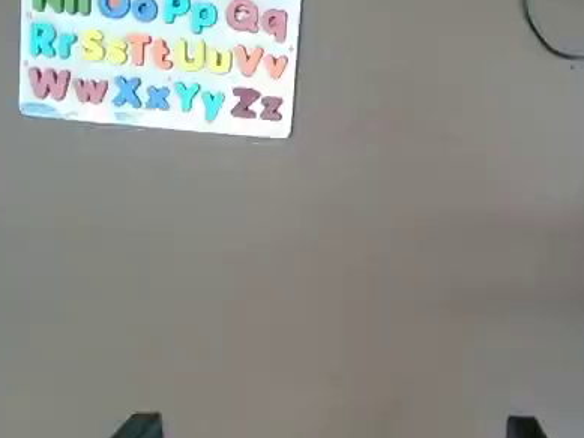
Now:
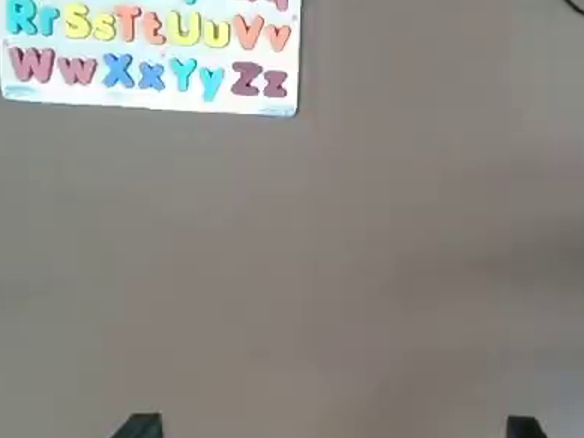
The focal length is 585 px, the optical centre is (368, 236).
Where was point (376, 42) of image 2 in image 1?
[365, 74]
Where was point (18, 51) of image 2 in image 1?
[37, 71]
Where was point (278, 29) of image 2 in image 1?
[276, 58]
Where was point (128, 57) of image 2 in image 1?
[137, 80]
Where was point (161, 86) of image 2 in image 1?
[166, 107]
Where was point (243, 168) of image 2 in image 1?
[239, 186]
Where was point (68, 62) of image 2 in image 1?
[82, 82]
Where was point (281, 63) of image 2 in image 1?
[277, 90]
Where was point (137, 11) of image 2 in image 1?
[148, 39]
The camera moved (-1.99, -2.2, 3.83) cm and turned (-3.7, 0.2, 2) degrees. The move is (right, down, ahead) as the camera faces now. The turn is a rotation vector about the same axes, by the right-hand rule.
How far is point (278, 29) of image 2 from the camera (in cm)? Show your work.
Match in image 1: (276, 58)
Lens distortion: small
Without the rotation = (276, 58) rotated by (3.7, -0.2, -2) degrees = (265, 19)
Parallax in x = 265 - 278 = -13 px
Pixels from centre = 265 - 368 = -103 px
Depth = (focal length * move right - pixels from centre * move ahead) / parallax = (585 * (-1.99) - (-103) * 3.83) / (-13) = (-1164.15 - (-394.49)) / (-13) = -769.66 / (-13) = 59.2 cm
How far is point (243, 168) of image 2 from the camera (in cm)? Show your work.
Match in image 1: (239, 186)
Lens distortion: small
Without the rotation = (239, 186) rotated by (3.7, -0.2, -2) degrees = (234, 152)
Parallax in y = 152 - 168 = -16 px
Pixels from centre = 152 - 236 = -84 px
Depth = (focal length * move down - pixels from centre * move ahead) / parallax = (585 * (-2.2) - (-84) * 3.83) / (-16) = (-1287 - (-321.72)) / (-16) = -965.28 / (-16) = 60.3 cm
